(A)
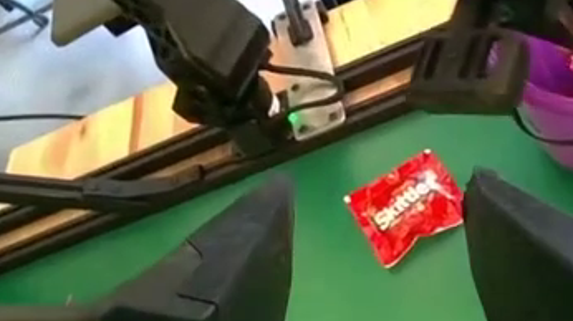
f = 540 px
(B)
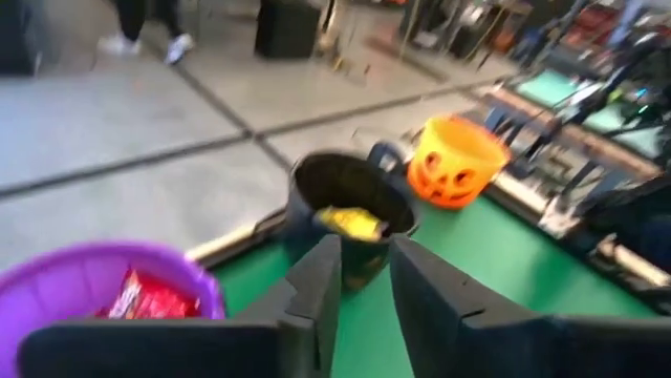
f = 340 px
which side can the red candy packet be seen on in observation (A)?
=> right
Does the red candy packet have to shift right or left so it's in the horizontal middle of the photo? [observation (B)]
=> right
